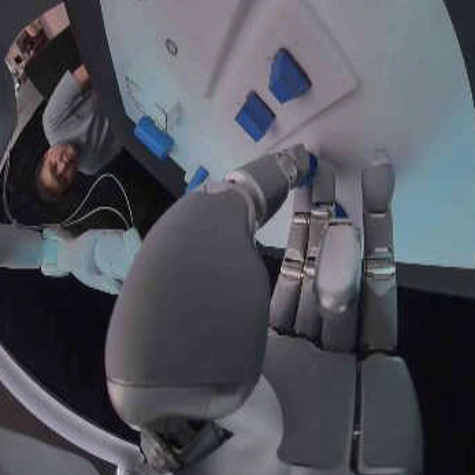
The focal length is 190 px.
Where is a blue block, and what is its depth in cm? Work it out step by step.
Position in the image: (288, 81)
Edge pixels: (272, 62), (299, 95)
Size in pixels = √((299 − 272)² + (95 − 62)²) = 43 px
Actual size ≈ 2.0 cm
Depth = focal length × actual size ÷ size in pixels = 190 × 2.0 ÷ 43 = 8.8 cm
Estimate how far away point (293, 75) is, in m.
0.082
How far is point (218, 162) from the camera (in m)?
0.228
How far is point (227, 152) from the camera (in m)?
0.198
